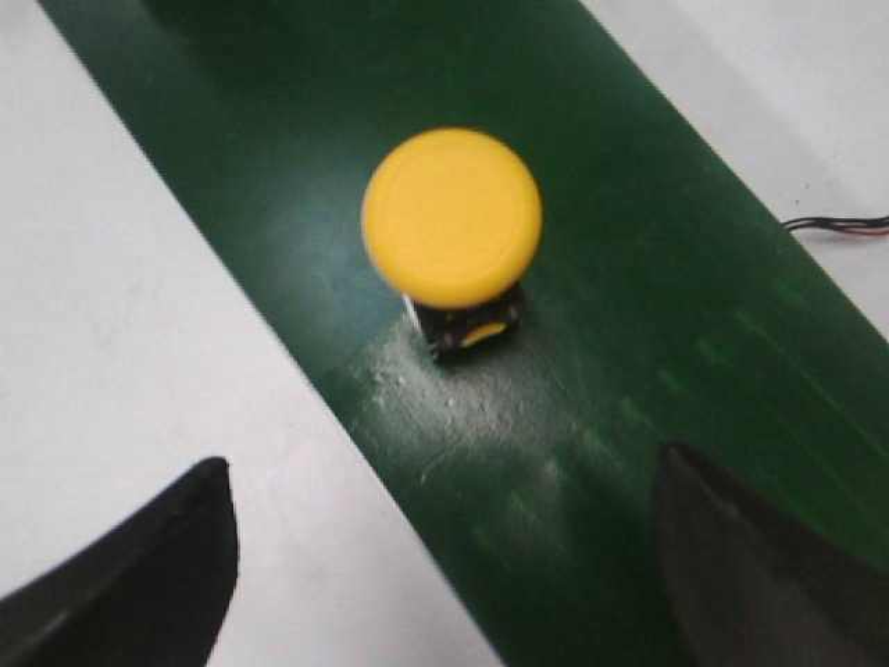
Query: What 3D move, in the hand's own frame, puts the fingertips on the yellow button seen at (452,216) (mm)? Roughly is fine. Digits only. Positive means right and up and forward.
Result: (-1, 42, 35)
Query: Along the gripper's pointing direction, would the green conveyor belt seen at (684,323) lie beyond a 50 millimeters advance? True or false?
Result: True.
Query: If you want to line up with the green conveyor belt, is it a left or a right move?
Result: right
